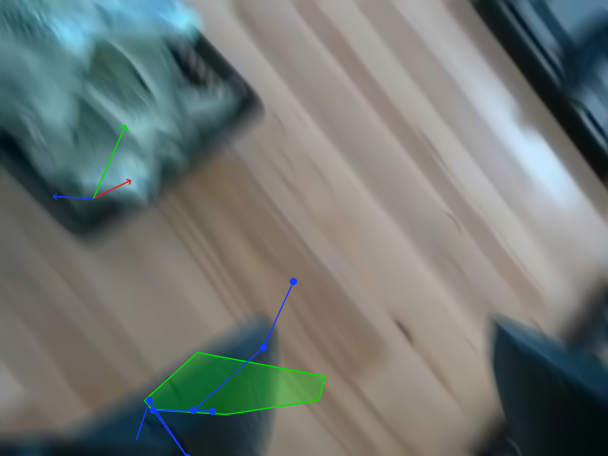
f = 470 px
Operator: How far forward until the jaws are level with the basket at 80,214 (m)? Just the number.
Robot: 0.109
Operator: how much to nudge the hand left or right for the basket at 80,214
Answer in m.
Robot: left 0.133
